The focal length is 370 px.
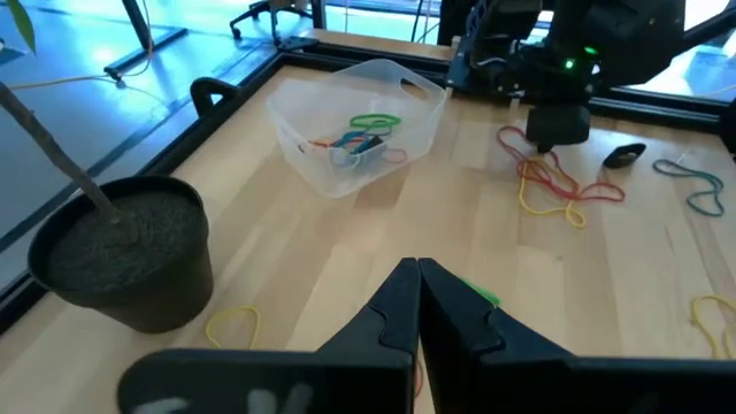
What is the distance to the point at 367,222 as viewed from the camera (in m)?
0.42

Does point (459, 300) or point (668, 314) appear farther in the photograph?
point (668, 314)

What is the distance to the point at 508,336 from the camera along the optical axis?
62mm

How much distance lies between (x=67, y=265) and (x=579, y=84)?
1.698 ft

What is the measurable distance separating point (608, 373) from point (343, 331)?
1.62 inches

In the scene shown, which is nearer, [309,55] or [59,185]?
[309,55]

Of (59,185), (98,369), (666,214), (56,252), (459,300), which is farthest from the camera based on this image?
(59,185)

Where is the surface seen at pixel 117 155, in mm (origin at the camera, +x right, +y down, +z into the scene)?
(-1303, -284, 1897)

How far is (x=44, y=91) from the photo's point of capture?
2328 millimetres

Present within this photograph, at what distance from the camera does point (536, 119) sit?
1.373 feet

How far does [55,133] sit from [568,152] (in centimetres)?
253.3

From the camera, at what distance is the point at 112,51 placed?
271.8cm

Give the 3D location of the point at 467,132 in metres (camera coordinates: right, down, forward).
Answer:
(0.140, -0.114, 0.542)

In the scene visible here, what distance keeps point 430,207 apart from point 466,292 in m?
0.36

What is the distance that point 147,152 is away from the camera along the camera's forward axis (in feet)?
6.31

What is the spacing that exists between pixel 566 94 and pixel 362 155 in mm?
248

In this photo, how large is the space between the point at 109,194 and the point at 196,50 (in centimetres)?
293.8

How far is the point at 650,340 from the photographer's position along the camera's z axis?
32.6 cm

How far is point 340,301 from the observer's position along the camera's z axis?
0.35m

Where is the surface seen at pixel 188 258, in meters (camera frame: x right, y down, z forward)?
(-0.139, 0.036, 0.282)

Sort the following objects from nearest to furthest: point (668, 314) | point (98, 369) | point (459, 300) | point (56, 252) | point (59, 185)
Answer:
point (459, 300)
point (56, 252)
point (98, 369)
point (668, 314)
point (59, 185)

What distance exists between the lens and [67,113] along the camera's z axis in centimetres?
215.8

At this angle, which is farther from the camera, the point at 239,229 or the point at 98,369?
the point at 239,229
